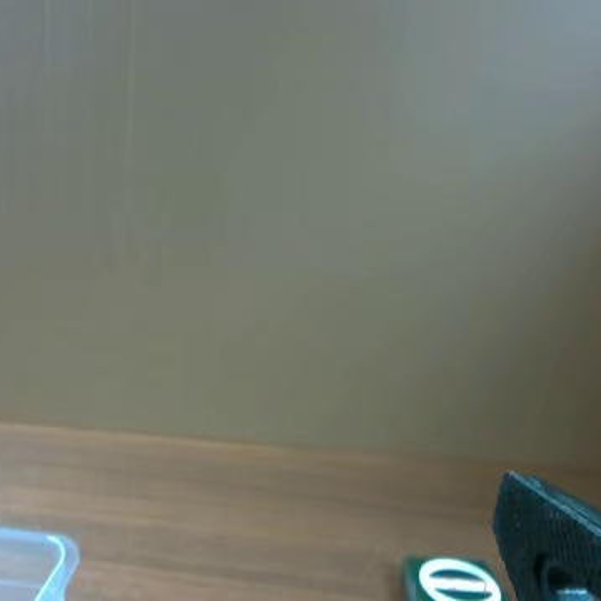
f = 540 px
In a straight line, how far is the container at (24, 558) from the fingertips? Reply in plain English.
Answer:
Straight-line range from the fingertips to the container at (24, 558): 25.7 centimetres.
